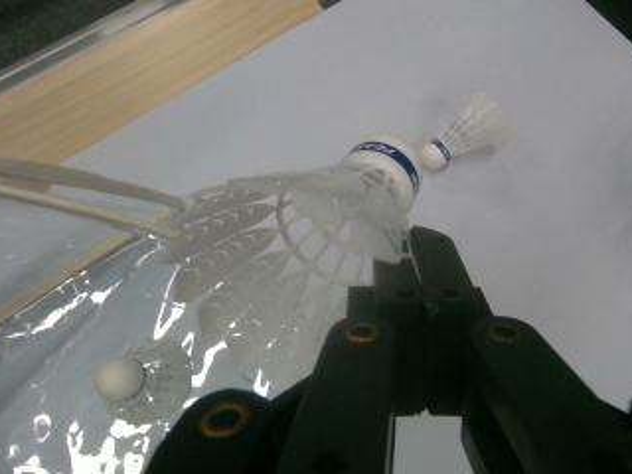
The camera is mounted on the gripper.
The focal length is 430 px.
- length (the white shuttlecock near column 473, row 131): 8 cm
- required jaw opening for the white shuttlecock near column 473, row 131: 4 cm
